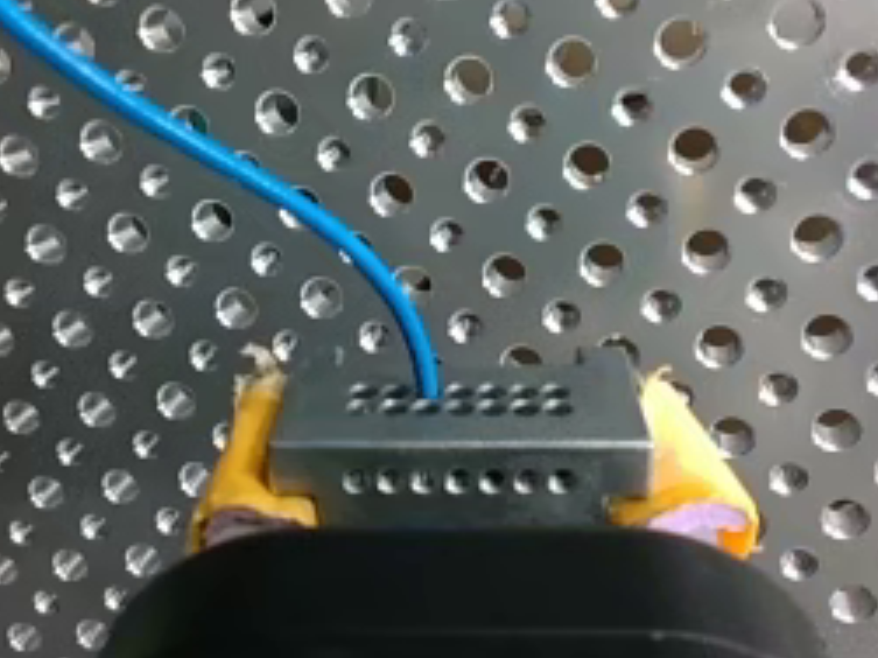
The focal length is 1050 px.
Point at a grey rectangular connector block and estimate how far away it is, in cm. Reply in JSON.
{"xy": [512, 453], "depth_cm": 11.2}
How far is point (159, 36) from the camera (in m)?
0.216
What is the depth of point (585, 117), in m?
0.201
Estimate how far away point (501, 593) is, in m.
0.080
